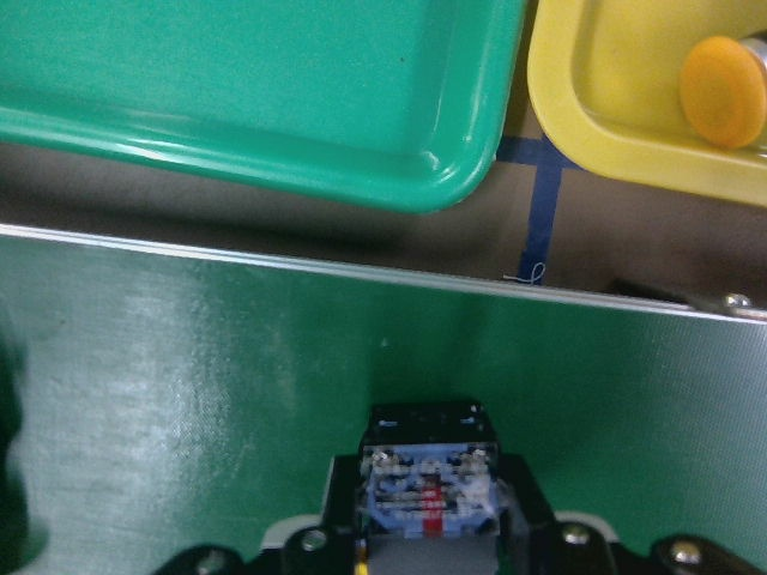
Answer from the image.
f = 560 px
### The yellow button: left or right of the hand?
Hmm, right.

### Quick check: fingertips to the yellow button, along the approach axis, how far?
I'd say 0.039 m.

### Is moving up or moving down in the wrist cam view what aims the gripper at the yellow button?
The gripper should go up.

